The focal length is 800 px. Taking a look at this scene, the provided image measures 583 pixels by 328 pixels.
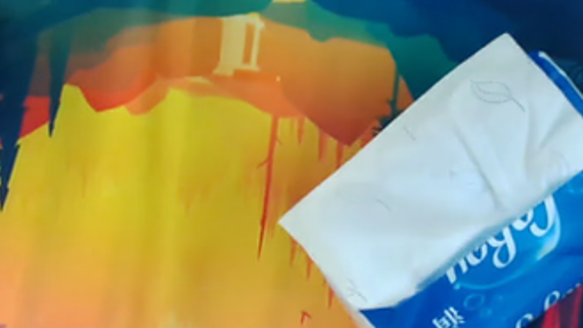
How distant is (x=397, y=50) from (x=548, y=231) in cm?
11.5

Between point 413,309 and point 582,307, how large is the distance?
99 mm

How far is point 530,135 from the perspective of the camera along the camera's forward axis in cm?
34.4

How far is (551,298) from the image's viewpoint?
365 millimetres

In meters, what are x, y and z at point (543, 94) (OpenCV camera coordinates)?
(0.111, -0.031, 0.344)

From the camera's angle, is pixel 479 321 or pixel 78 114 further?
pixel 78 114

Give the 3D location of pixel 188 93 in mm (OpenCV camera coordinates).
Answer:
(-50, -35, 399)

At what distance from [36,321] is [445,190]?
0.704 feet

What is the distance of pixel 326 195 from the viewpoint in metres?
0.351

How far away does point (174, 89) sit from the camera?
15.72 inches

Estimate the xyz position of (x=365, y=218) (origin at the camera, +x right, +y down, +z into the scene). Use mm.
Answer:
(33, 24, 351)

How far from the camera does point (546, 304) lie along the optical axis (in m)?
0.367

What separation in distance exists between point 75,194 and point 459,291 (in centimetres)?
19.4

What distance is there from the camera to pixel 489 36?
0.386 meters

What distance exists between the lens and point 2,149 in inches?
16.17

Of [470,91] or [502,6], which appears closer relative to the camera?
[470,91]

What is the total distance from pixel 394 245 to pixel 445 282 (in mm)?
29

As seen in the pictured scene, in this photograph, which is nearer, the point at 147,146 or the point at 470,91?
the point at 470,91

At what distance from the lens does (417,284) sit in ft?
1.148

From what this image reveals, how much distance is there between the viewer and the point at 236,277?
407 mm

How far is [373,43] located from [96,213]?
160 mm
